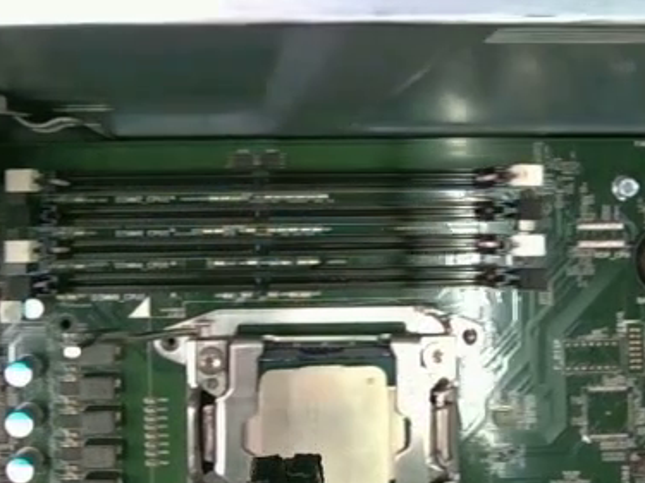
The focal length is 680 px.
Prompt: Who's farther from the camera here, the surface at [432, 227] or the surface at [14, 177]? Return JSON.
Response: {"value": "surface at [432, 227]"}

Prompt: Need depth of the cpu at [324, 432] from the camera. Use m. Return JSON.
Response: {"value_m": 0.210}

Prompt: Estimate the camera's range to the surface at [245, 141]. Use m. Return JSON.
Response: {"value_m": 0.209}

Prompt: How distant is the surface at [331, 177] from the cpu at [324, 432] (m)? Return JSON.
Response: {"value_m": 0.078}

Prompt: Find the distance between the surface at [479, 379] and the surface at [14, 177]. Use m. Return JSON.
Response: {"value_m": 0.156}

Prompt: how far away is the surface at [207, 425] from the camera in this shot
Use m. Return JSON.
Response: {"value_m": 0.208}

